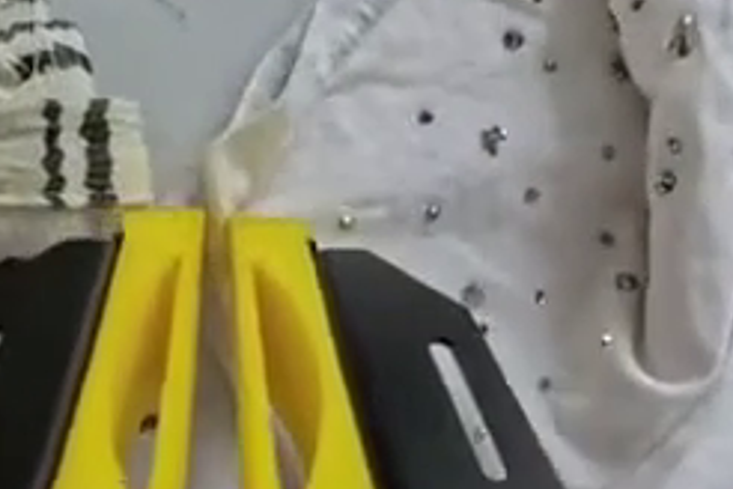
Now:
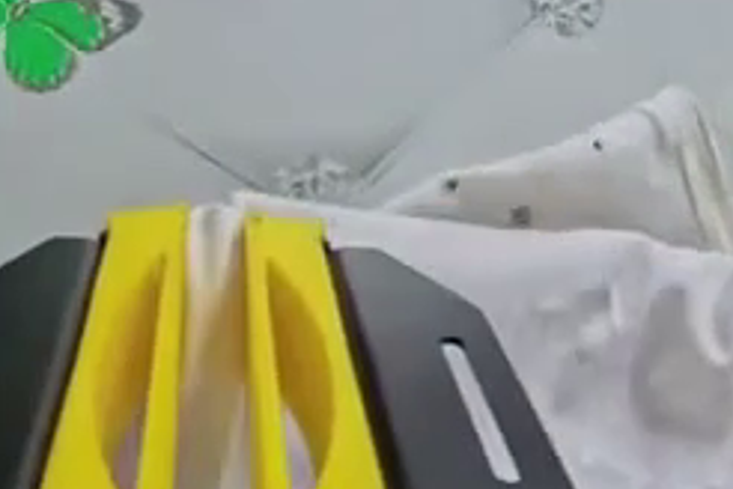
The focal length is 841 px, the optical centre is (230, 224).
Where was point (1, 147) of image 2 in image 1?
out of view
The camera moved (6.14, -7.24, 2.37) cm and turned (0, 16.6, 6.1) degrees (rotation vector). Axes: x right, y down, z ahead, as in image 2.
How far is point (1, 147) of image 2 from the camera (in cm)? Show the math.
Same point in image 1: out of view, so can't triangulate
Depth ≈ 18.9 cm
